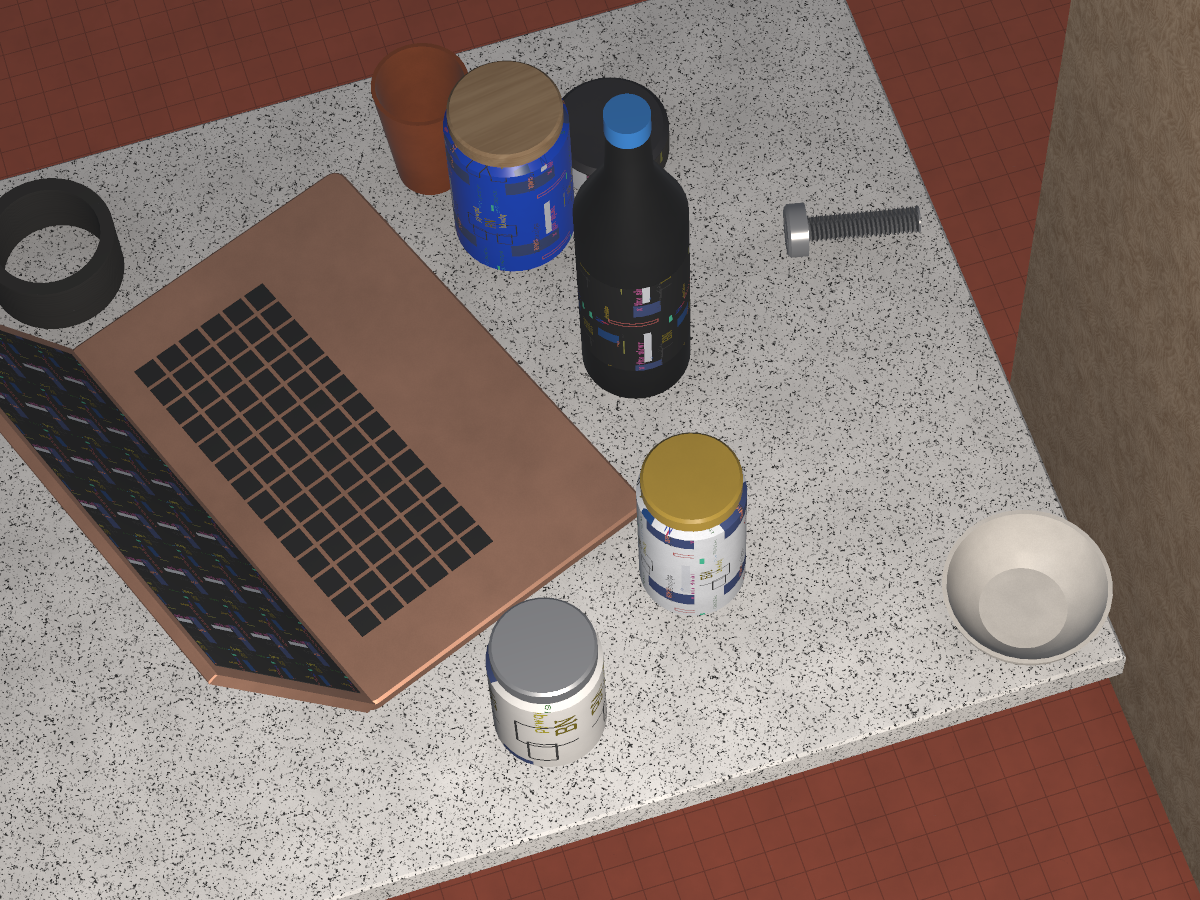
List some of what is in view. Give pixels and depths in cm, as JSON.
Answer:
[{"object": "laptop", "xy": [311, 458], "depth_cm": 236.0}, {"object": "cup", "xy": [417, 111], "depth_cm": 245.9}]

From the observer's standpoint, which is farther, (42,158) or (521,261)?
(42,158)

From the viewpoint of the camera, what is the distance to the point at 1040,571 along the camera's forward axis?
2.313m

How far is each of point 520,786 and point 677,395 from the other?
30.9cm

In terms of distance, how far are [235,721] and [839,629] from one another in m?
0.407

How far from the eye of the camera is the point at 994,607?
90.63 inches

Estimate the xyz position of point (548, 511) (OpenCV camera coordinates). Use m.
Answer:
(-0.035, 0.042, 2.336)

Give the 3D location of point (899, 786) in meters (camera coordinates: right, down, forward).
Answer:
(0.280, 0.314, 3.216)

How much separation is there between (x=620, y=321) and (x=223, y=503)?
301 mm

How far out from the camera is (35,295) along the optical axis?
7.828 ft

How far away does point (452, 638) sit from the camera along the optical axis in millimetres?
2294

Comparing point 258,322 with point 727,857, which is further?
point 727,857

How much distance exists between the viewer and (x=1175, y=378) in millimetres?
2764

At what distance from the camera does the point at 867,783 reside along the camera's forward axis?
10.559 feet

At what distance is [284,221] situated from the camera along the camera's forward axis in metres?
2.449

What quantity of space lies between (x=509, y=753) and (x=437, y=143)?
0.437 meters

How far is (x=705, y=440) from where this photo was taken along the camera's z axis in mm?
2213

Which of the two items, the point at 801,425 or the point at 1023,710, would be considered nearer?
the point at 801,425
